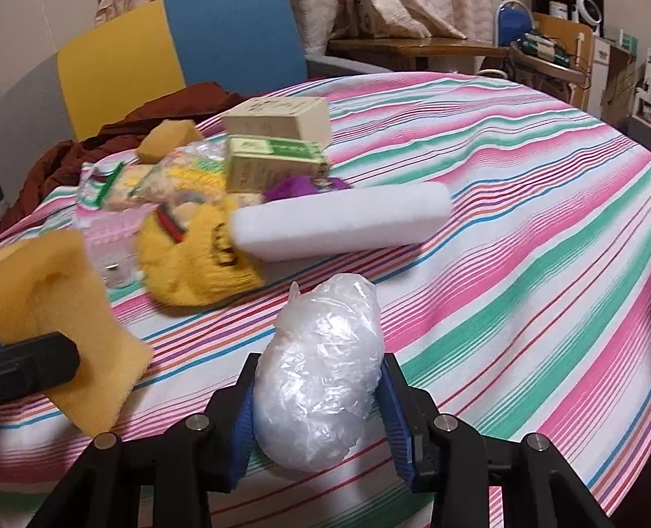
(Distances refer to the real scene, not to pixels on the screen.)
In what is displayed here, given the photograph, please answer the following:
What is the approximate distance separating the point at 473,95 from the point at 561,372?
439mm

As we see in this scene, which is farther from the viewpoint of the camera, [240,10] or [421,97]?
[240,10]

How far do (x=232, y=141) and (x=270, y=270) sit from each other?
0.099 m

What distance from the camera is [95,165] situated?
0.309 metres

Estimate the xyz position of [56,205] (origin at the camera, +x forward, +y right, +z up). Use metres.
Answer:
(0.313, -0.366, 0.086)

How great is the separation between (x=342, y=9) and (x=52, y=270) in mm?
1296

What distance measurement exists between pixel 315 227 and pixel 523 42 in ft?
5.627

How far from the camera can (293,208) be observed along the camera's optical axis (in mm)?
133

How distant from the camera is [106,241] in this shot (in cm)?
18.7

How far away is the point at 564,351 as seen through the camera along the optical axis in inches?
4.49

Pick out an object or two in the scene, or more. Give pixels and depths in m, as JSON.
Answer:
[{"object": "worktop", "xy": [529, 237], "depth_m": 0.171}, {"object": "plastic bag", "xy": [321, 376], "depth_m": 0.092}]

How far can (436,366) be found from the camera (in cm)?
12.3

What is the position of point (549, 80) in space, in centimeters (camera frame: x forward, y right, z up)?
(119.4, 122.3, 101.8)

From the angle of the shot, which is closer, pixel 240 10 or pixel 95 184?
pixel 95 184

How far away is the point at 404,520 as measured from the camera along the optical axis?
0.081 meters

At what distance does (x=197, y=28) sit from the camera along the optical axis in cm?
68.3

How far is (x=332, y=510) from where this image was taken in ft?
0.286

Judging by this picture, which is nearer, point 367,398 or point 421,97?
point 367,398
